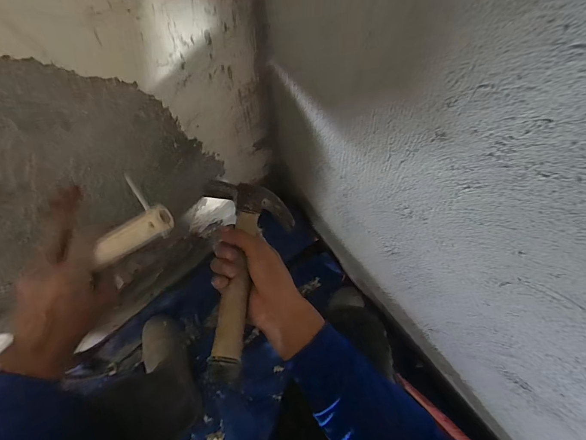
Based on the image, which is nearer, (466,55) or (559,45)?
(559,45)

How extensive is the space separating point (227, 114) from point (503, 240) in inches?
15.89

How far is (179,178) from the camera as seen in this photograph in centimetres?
55.8

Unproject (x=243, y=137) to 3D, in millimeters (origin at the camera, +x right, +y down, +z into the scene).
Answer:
(-87, -146, 578)

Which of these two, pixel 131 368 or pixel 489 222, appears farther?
pixel 131 368

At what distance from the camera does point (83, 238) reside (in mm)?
342

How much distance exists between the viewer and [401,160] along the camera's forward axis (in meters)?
0.363

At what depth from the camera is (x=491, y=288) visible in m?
0.372

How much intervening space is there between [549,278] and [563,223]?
71 mm

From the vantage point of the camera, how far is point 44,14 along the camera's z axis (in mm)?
265

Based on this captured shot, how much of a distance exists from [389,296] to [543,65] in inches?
22.57

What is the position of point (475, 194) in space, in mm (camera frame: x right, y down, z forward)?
(167, -24, 299)

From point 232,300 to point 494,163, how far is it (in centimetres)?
28.6

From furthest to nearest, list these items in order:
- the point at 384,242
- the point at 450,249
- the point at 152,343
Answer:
the point at 152,343
the point at 384,242
the point at 450,249

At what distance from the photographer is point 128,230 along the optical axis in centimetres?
32.6

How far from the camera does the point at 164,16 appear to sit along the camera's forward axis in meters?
0.328

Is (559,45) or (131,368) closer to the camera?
(559,45)

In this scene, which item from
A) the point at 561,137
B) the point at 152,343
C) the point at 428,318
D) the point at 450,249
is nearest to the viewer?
the point at 561,137

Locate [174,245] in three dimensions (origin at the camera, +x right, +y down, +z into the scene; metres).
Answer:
(-0.256, 0.054, 0.708)

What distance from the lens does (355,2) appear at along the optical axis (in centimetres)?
28.0

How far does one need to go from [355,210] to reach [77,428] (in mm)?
535

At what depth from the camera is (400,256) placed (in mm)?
531

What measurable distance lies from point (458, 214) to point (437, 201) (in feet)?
0.085
